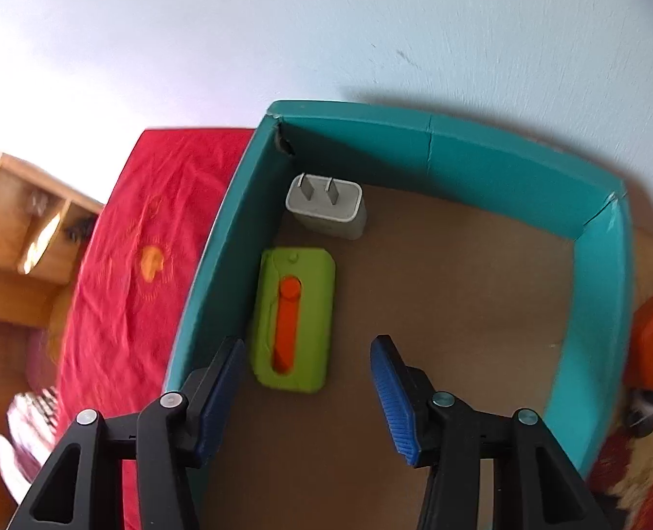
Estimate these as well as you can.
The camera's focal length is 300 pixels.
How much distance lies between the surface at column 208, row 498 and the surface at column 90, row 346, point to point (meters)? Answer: 0.159 meters.
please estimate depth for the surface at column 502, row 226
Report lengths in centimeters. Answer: 14.5 centimeters.
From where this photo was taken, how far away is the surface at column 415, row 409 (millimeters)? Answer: 71 millimeters.
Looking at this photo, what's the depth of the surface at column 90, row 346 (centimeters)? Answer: 19.1 centimeters.
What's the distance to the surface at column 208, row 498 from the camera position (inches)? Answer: 5.5 inches.
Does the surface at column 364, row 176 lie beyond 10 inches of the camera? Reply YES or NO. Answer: NO.
